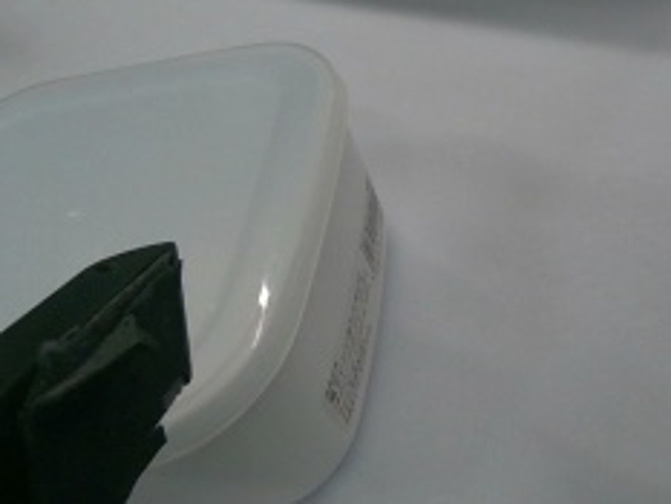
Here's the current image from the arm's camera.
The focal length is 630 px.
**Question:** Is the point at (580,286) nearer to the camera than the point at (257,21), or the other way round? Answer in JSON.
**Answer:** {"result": "point at (580,286)"}

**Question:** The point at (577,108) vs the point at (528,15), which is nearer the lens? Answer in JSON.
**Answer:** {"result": "point at (577,108)"}

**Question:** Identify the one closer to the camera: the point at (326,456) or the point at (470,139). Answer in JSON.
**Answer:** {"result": "point at (326,456)"}

